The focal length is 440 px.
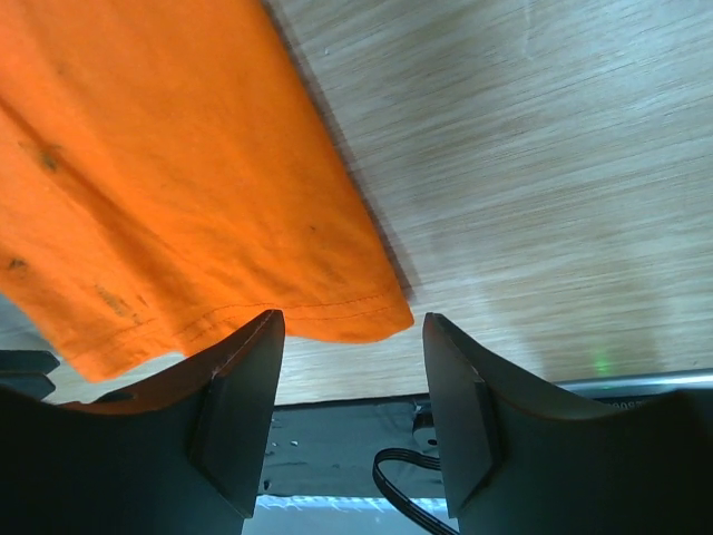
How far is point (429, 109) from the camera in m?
0.135

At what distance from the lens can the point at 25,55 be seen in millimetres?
148

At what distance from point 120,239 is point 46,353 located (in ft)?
0.494

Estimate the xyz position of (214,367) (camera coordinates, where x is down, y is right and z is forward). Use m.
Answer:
(0.021, -0.030, 0.092)

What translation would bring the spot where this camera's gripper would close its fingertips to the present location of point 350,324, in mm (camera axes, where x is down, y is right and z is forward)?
(6, 0, 34)

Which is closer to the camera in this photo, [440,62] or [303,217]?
[440,62]

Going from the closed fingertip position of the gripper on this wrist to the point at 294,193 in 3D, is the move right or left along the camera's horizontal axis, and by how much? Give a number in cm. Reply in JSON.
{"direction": "left", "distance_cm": 2.0}

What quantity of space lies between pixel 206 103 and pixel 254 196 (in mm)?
36

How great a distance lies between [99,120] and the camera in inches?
6.23

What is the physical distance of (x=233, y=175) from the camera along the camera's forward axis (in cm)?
16.1

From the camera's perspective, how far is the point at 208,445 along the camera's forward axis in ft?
0.251

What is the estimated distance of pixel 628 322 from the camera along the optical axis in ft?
0.563

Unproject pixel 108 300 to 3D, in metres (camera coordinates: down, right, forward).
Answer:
(0.017, -0.130, 0.226)

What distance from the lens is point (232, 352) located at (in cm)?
10.1

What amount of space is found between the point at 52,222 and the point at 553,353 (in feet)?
0.762

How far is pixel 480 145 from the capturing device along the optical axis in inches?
5.47

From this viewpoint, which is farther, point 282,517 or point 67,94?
point 282,517

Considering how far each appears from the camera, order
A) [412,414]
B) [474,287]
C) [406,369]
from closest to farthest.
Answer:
[474,287], [406,369], [412,414]

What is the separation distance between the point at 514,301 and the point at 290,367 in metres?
0.126

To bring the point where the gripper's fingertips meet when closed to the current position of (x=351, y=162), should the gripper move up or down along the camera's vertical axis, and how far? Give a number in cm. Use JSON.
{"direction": "up", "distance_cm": 5.5}

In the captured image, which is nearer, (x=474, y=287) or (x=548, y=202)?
(x=548, y=202)

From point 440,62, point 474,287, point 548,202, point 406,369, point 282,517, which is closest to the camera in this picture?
point 440,62

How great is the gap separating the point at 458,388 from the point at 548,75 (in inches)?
3.56

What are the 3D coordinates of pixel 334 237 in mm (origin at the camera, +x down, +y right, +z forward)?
(-11, -9, 166)

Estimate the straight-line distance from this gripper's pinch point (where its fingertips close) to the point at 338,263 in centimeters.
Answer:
3.1

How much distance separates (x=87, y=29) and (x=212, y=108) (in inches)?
1.77

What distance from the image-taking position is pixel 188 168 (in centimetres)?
16.2
